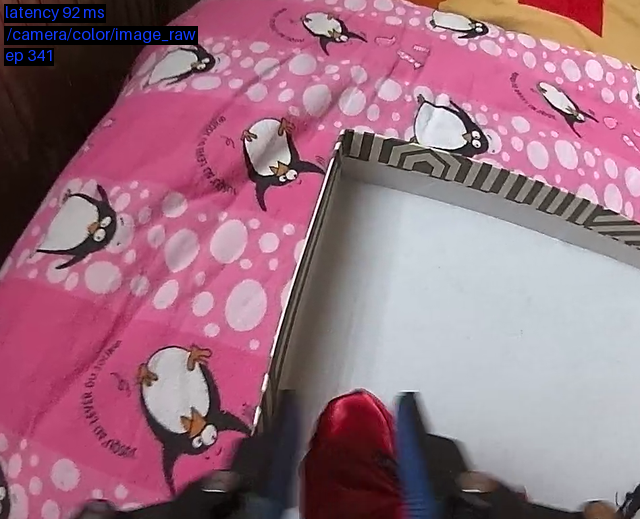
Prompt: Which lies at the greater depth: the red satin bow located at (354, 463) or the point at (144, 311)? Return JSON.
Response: {"answer": "point at (144, 311)"}

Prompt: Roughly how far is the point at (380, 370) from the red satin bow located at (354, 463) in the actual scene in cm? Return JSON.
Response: {"answer_cm": 5.9}

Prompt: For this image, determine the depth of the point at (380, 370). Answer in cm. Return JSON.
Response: {"answer_cm": 17.3}

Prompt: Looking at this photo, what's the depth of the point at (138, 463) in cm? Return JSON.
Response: {"answer_cm": 14.3}

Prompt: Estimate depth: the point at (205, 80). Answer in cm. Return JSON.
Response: {"answer_cm": 24.5}

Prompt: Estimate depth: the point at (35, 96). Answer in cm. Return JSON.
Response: {"answer_cm": 29.8}

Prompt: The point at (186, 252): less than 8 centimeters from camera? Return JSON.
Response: {"answer": false}

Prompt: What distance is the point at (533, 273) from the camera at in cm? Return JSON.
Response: {"answer_cm": 20.5}

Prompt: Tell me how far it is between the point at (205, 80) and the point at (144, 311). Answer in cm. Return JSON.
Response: {"answer_cm": 15.4}

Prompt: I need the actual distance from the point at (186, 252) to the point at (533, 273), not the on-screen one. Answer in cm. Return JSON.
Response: {"answer_cm": 17.9}

